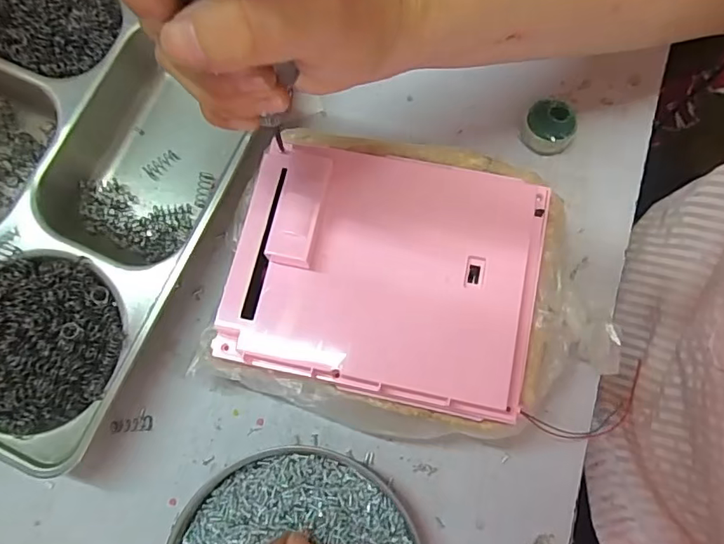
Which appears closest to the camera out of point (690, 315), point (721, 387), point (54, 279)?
point (721, 387)

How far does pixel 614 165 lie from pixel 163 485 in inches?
13.39

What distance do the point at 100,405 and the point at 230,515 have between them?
0.092 meters

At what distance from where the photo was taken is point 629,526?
1.118ft

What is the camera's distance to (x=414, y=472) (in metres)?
0.296

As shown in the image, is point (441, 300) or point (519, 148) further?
point (519, 148)

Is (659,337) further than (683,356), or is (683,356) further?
(659,337)

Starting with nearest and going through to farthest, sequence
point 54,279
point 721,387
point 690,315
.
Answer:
point 721,387, point 54,279, point 690,315

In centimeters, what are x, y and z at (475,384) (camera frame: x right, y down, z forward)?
(5.6, 5.5, 25.1)

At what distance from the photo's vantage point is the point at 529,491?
29.1 cm

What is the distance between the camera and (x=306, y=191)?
26.0 cm

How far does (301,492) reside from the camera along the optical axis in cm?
28.4

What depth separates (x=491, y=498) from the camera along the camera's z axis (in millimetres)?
292

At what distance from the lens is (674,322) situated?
0.327 meters

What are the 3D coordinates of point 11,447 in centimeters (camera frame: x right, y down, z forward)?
(-18.5, 9.2, 26.9)

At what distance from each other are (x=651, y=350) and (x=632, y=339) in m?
0.018

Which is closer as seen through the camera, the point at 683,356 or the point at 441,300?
the point at 441,300

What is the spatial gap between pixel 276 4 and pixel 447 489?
260 millimetres

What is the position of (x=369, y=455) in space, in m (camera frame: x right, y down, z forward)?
(0.005, 0.106, 0.297)

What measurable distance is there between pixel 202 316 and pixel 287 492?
0.116 m

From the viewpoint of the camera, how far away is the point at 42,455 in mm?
267

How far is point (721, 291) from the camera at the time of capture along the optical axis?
25.6 centimetres

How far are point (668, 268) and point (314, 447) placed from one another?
25.4 cm
